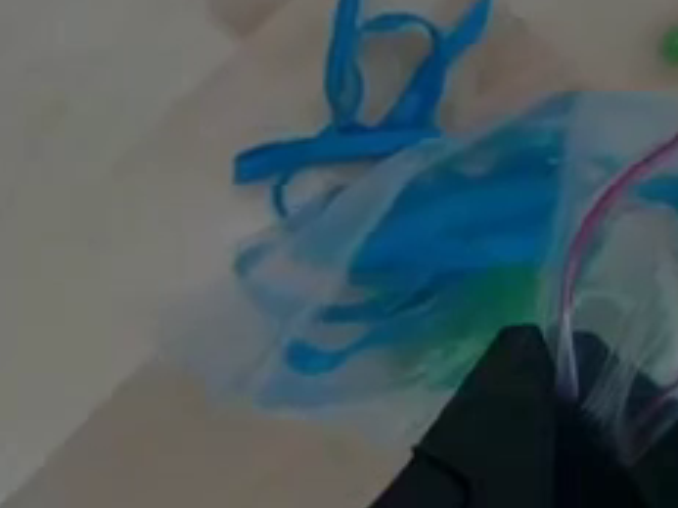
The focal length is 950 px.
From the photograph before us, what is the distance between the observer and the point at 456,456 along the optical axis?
0.07 metres

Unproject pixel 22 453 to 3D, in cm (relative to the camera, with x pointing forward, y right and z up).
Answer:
(25.1, -7.8, -5.0)

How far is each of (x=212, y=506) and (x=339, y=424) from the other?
0.04m

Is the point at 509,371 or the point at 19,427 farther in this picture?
the point at 19,427

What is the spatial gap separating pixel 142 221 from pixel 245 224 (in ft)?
0.09

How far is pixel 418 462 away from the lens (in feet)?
0.24

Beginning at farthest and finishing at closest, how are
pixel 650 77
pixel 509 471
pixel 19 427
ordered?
1. pixel 650 77
2. pixel 19 427
3. pixel 509 471

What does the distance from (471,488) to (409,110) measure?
21.1cm

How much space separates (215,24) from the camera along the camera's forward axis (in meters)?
0.27

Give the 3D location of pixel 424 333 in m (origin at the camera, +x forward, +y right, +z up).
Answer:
(0.251, 0.023, -0.021)

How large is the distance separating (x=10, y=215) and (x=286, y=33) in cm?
8.7

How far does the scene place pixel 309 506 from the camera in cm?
26.0

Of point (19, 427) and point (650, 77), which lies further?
point (650, 77)

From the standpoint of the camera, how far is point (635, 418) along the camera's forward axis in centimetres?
7.6

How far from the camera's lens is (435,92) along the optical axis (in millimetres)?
271

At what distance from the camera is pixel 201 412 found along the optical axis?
25.8cm

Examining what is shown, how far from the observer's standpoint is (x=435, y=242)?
0.25 metres

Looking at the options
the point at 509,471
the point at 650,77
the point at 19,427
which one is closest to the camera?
the point at 509,471

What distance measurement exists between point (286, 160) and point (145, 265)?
46 mm

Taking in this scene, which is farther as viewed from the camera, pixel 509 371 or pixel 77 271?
pixel 77 271

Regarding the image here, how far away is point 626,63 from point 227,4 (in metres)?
0.12

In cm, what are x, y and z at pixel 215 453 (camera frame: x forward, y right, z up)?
(25.8, -3.1, -5.2)

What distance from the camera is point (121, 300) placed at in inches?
10.12
